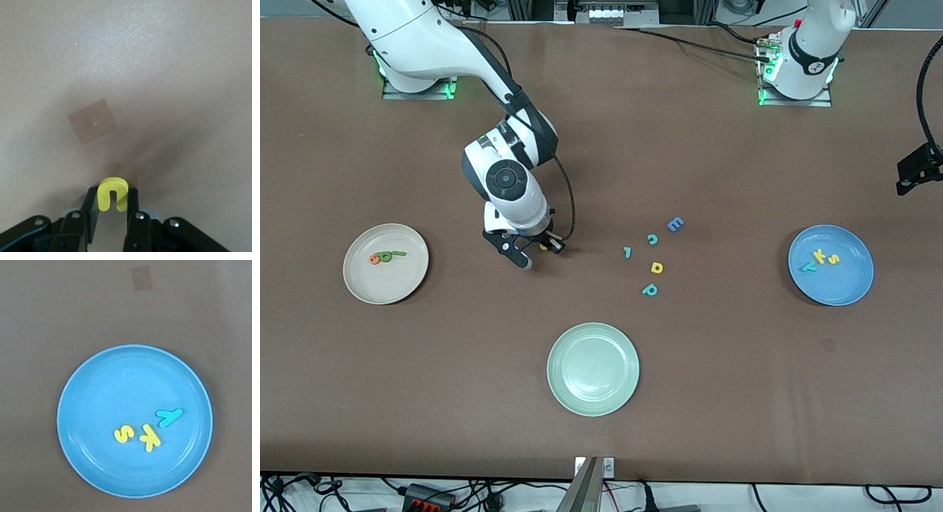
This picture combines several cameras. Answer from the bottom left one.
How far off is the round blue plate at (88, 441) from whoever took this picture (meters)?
0.574 meters, roughly.
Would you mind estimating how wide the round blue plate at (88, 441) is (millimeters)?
I'd put it at 199 millimeters.
